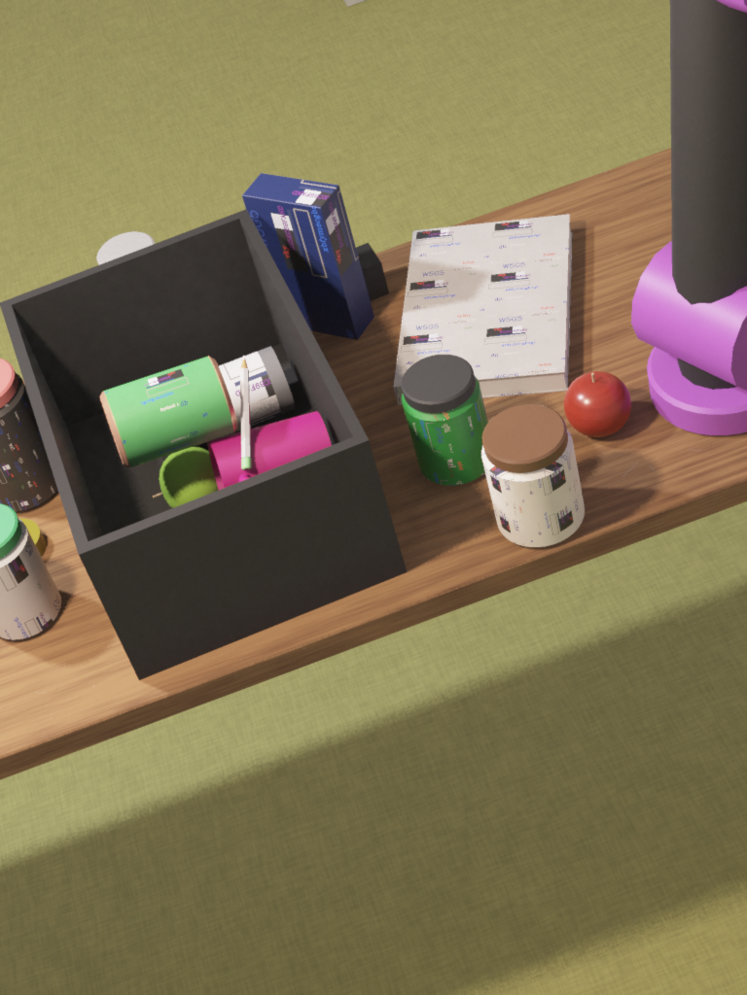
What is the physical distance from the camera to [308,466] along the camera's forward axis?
58.88 inches

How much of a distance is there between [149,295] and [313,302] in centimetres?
17.5

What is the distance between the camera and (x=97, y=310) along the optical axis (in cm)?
177.4

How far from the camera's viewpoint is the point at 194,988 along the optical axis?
2193 mm

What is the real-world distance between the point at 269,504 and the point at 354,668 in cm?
101.6

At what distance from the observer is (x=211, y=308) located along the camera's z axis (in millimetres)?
1818

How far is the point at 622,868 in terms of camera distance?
2.186m

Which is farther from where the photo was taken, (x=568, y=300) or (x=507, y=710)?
(x=507, y=710)

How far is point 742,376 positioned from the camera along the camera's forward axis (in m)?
1.598

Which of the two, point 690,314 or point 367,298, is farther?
point 367,298

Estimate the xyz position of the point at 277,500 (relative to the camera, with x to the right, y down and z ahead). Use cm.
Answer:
(-8.1, 0.3, 150.9)

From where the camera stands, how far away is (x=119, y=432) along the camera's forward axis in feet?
5.216

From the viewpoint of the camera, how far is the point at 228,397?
1606 millimetres

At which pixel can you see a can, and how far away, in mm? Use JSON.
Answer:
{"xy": [169, 411], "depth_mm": 1596}

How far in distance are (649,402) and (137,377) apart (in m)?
0.528

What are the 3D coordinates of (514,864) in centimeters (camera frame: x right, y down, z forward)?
(17.5, 45.8, 222.2)

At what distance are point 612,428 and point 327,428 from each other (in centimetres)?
27.3

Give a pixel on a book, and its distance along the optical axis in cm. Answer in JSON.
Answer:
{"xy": [492, 303], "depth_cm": 181.6}

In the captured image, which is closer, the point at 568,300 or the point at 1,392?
the point at 1,392
